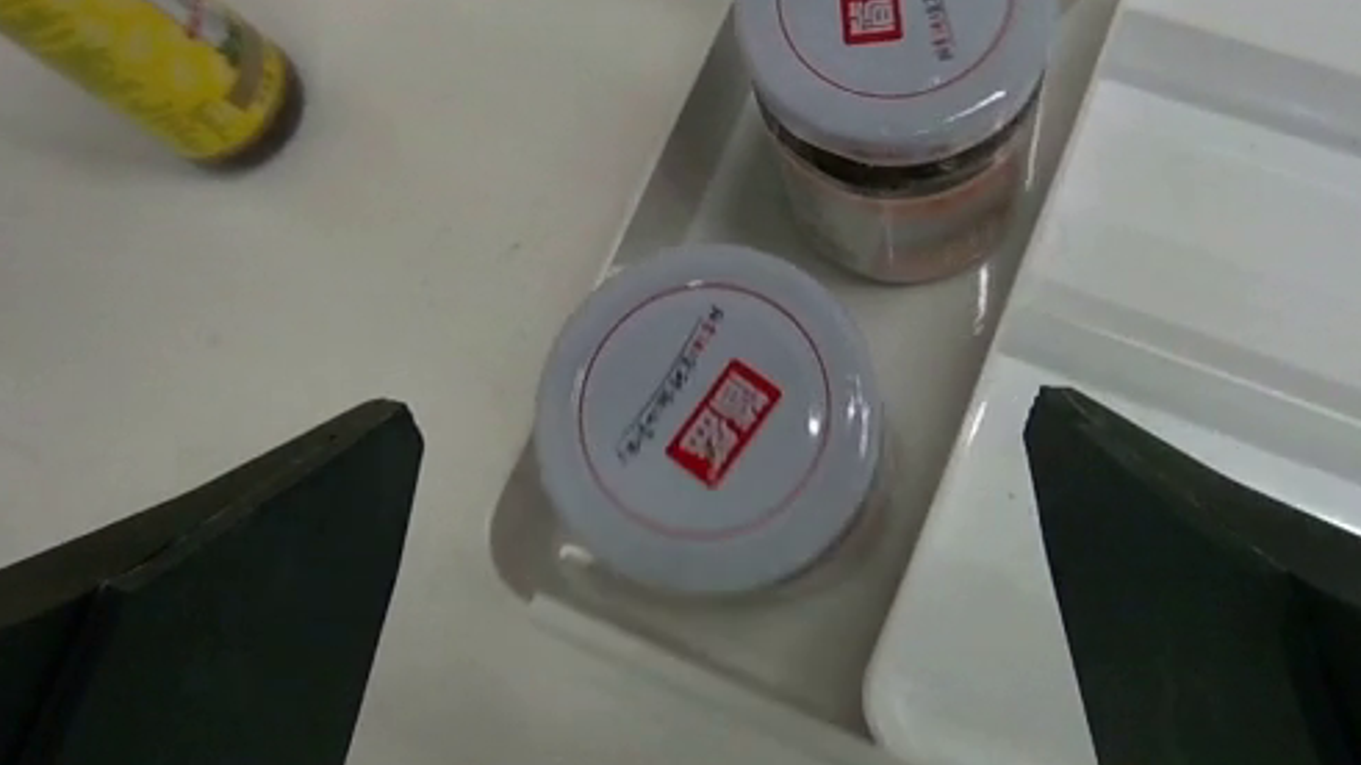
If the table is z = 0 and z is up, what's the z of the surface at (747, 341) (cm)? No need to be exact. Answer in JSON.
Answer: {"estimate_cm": 10}
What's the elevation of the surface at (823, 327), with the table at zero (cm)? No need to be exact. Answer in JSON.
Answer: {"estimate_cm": 10}
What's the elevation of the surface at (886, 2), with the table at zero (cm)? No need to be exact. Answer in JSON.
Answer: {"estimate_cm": 10}
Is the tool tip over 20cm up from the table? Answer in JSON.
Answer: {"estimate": false}
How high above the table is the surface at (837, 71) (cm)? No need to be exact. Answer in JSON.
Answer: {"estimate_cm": 10}
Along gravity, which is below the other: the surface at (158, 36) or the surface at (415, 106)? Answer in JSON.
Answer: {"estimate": "surface at (415, 106)"}
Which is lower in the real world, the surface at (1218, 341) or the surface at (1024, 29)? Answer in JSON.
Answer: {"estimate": "surface at (1218, 341)"}
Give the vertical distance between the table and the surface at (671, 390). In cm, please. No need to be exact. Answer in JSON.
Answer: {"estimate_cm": 10}
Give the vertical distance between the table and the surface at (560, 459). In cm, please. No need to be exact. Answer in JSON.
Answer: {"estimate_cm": 10}
